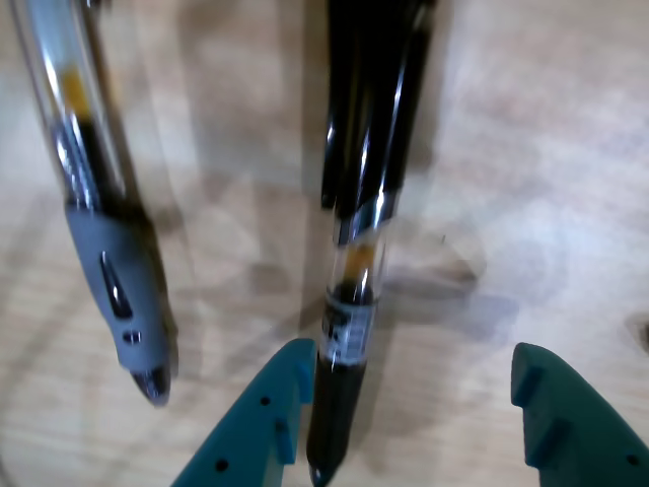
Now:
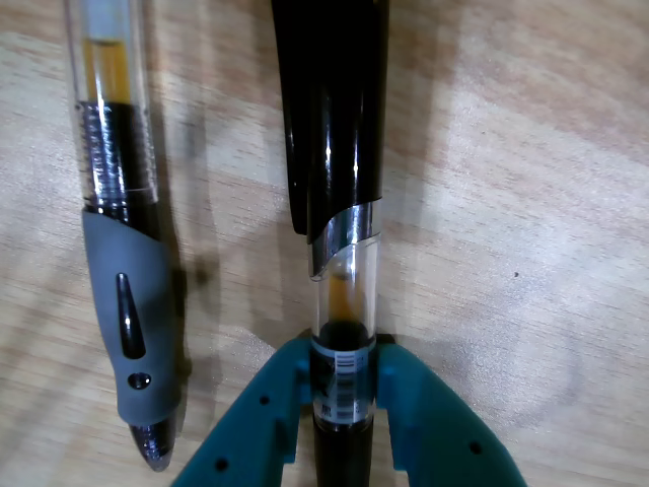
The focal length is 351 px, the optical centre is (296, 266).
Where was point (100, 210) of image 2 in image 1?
moved
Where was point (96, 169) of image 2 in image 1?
moved
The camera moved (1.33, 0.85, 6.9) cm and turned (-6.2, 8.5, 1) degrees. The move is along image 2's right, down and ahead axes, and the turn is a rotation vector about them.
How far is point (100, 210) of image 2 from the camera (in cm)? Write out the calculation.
In image 1: it moved, so can't triangulate
Estimated depth ~ 9.5 cm
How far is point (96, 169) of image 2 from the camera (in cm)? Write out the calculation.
In image 1: it moved, so can't triangulate
Estimated depth ~ 9.1 cm
